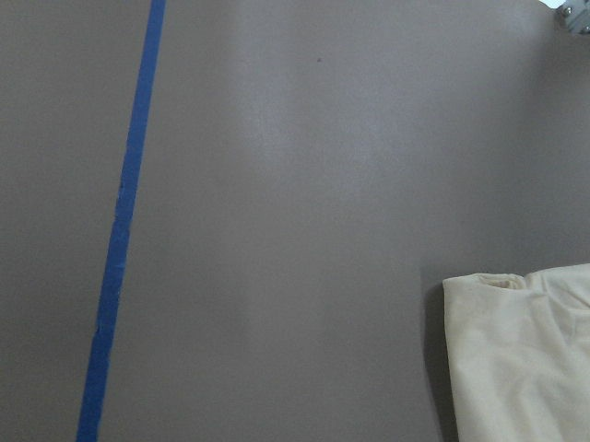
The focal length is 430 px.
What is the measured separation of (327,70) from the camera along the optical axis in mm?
321

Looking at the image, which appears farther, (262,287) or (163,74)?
(163,74)

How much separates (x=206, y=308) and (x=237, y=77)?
16.0 centimetres

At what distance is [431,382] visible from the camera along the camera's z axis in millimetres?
261

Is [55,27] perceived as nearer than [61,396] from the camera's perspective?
No

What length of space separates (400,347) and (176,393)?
13.3 centimetres

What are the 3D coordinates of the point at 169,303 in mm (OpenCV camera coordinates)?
(-70, 44, 237)

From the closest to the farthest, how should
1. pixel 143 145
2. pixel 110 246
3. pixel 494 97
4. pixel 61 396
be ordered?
1. pixel 61 396
2. pixel 110 246
3. pixel 143 145
4. pixel 494 97

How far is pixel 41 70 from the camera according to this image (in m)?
0.265

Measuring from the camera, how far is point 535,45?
1.280 ft

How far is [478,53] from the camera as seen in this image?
1.205 ft

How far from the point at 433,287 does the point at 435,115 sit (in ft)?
0.448

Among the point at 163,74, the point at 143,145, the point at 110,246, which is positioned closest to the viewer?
the point at 110,246

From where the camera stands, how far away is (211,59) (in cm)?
29.9

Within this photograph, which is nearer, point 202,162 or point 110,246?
point 110,246

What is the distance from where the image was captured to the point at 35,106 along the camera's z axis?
10.10 inches

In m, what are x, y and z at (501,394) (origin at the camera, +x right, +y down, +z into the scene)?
(0.127, 0.106, 0.263)

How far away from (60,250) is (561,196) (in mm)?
355

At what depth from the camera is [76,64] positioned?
0.893ft

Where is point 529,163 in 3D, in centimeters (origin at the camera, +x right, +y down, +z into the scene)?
(18.6, -4.8, 34.0)

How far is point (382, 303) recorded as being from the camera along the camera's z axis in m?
0.269

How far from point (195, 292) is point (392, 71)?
227mm

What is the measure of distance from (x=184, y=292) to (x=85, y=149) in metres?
0.105
